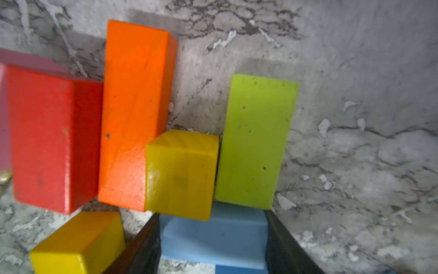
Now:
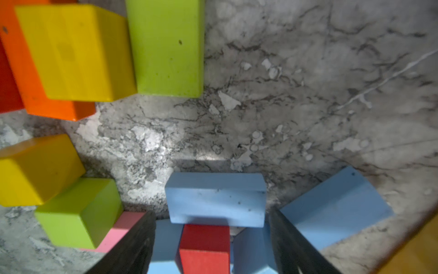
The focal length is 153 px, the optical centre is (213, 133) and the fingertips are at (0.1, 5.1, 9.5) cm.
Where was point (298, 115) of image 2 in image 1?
[347, 222]
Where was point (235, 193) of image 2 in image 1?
out of view
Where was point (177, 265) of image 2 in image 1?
out of view
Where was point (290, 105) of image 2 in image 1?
[341, 213]
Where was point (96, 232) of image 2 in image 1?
out of view
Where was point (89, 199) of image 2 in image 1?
out of view
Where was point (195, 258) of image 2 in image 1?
out of view
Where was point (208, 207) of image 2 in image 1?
out of view
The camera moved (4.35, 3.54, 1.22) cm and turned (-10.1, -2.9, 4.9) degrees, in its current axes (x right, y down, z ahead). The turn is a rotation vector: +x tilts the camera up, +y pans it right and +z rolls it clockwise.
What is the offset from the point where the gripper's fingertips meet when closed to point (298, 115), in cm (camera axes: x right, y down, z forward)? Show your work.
Same point in image 1: (347, 222)
Lens distortion: small, but non-square pixels can throw off triangulation
Depth: about 8.4 cm
Right of the camera = (x - centre x) * depth / focal length = (298 - 213) * 8.4 / 153 = 4.7 cm
Down from the camera = (y - centre y) * depth / focal length = (115 - 133) * 8.4 / 153 = -1.0 cm
Offset = (right, down, depth) - fingertips = (4.7, -1.0, 8.4) - (0.1, 5.1, 9.5) = (4.6, -6.1, -1.1) cm
Would the fingertips close on that exact spot? no
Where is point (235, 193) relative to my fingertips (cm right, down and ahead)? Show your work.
Same point in image 1: out of view, so can't triangulate
Depth: about 8.9 cm
Right of the camera: about 1.2 cm
Down from the camera: about 3.3 cm
Offset = (right, down, depth) - fingertips = (1.2, 3.3, 8.9) - (0.1, 5.1, 9.5) = (1.1, -1.8, -0.6) cm
Would the fingertips close on that exact spot? no
